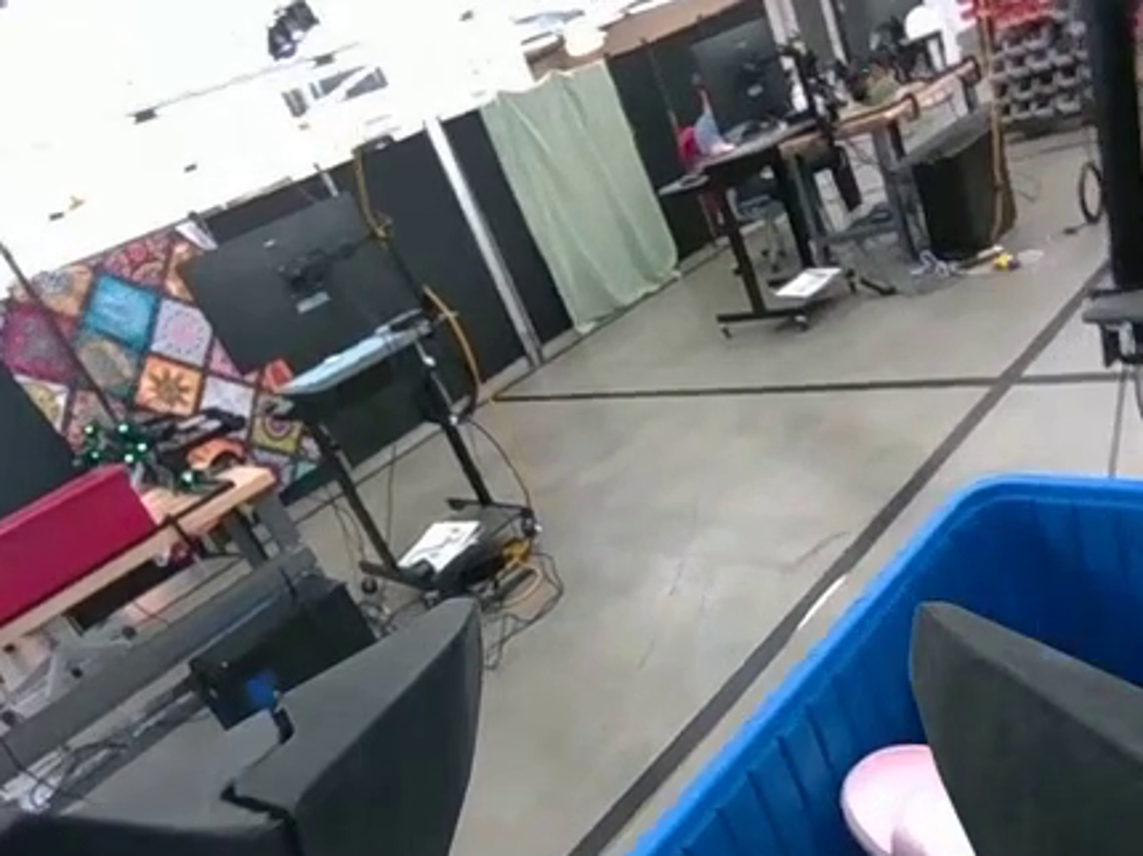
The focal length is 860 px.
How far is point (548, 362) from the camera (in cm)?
565.7
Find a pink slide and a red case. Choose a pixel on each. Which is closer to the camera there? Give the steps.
Pink slide: pixel (899, 814), depth ≈ 54.5 cm
Red case: pixel (57, 540), depth ≈ 237.2 cm
Comparison: 54.5 < 237.2
Closer: pink slide
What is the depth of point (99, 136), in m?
4.157
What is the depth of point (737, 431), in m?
3.581
